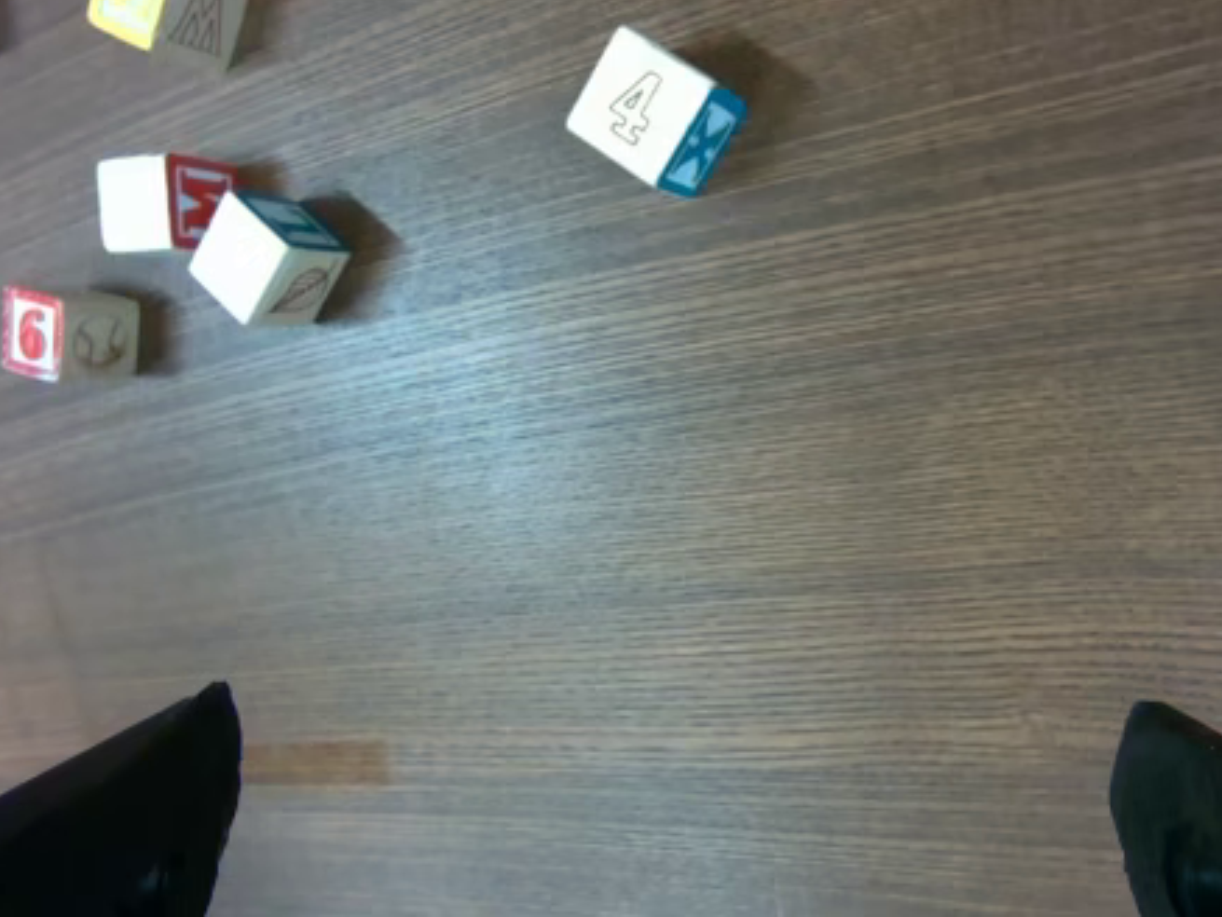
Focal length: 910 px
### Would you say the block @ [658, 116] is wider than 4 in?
no

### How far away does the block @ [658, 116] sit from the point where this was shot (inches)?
8.9 in

